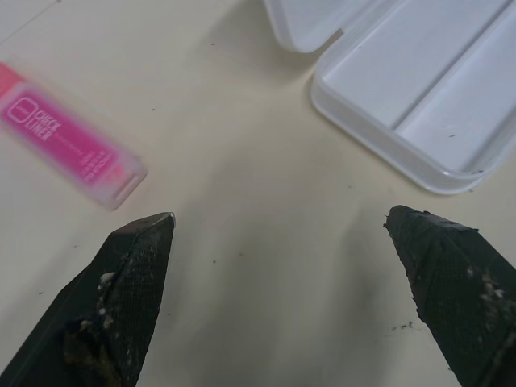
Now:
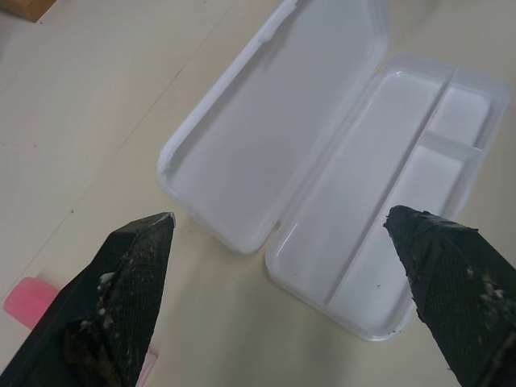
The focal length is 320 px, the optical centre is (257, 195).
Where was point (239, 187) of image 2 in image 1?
out of view
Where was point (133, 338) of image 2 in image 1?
on the gripper
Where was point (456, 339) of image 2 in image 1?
on the gripper
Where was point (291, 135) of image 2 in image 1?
out of view
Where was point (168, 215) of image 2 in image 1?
on the gripper
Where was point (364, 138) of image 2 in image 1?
out of view
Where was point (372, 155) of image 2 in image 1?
out of view
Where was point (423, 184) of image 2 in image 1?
out of view
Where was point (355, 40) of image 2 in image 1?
out of view
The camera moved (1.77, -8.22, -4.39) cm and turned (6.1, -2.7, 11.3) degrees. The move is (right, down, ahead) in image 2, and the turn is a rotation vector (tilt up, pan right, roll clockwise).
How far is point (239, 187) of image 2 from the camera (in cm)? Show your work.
Match in image 1: out of view, so can't triangulate
Estimated depth ≈ 17.3 cm
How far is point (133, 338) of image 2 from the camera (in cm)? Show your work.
Match in image 1: it moves with the camera, so can't triangulate
Estimated depth ≈ 6.9 cm
